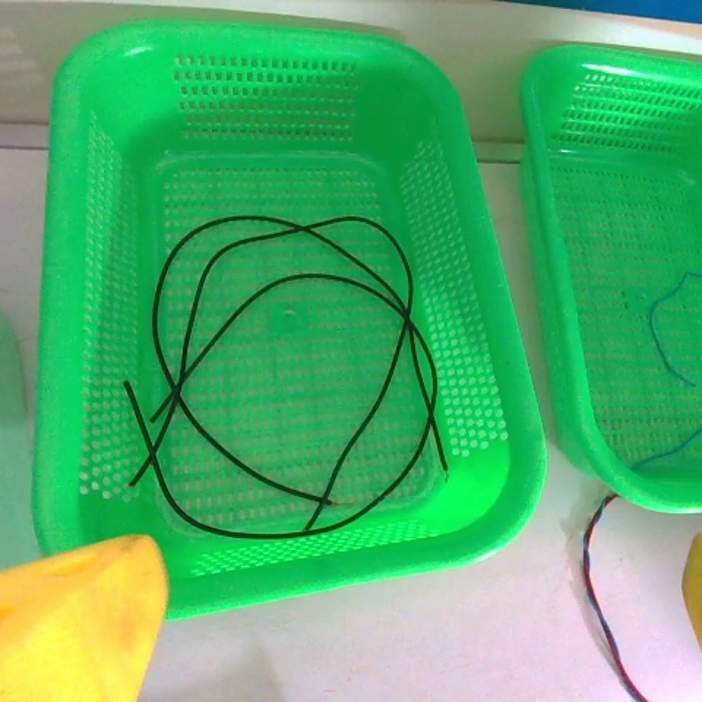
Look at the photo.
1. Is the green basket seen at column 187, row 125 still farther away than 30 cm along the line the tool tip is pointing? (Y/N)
Y
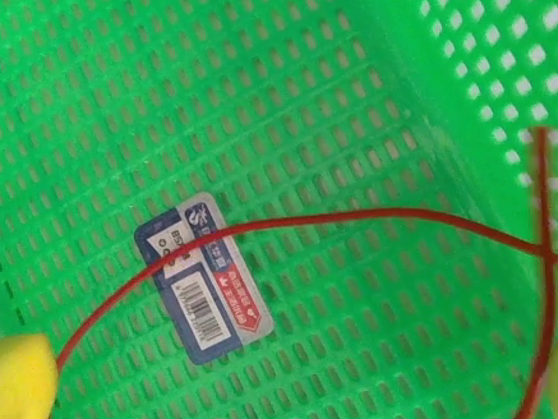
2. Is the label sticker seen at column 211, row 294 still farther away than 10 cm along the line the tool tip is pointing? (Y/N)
N
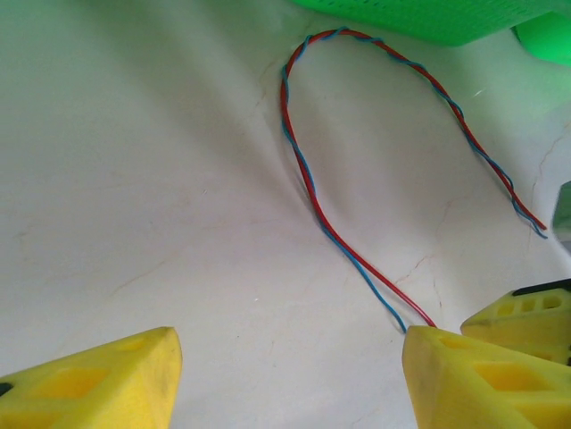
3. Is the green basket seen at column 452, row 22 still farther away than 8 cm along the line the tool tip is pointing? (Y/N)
Y
